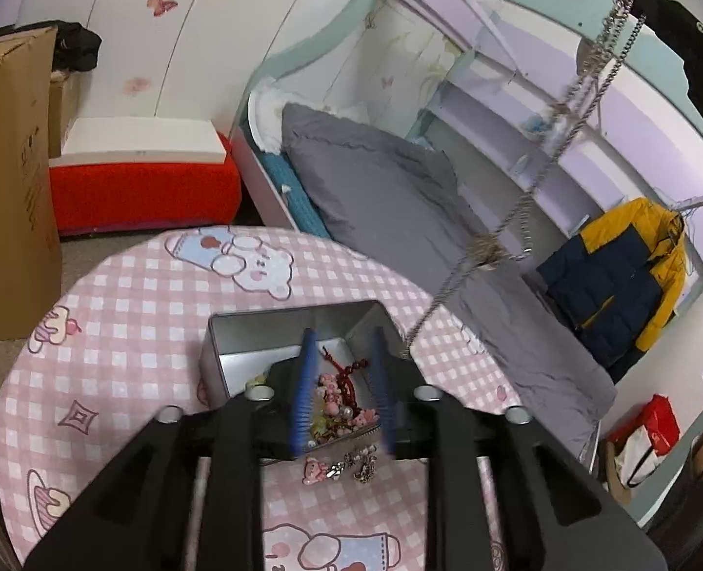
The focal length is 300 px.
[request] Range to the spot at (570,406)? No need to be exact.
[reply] The camera sees the spot at (570,406) at a depth of 30 inches.
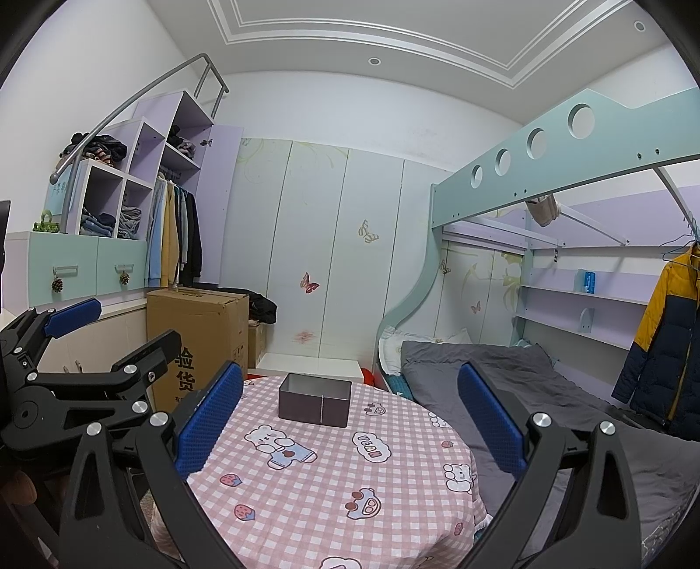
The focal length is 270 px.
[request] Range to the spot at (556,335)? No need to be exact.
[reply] The camera sees the spot at (556,335) at a depth of 57 inches.
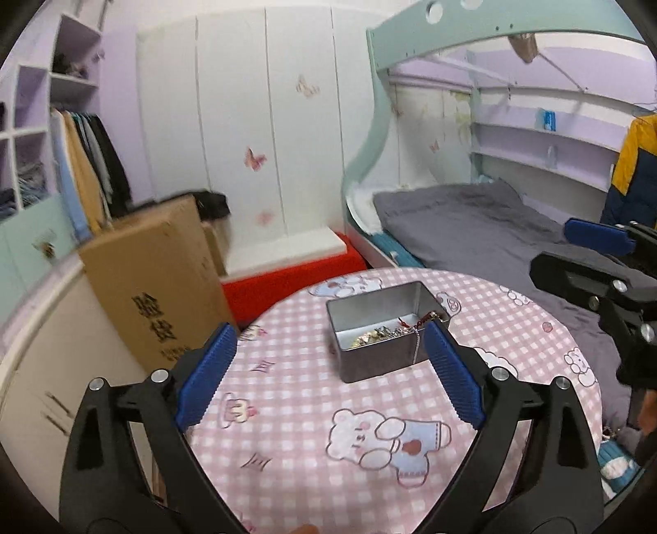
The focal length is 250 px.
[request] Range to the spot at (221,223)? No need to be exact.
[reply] The camera sees the spot at (221,223) at a depth of 49 inches.
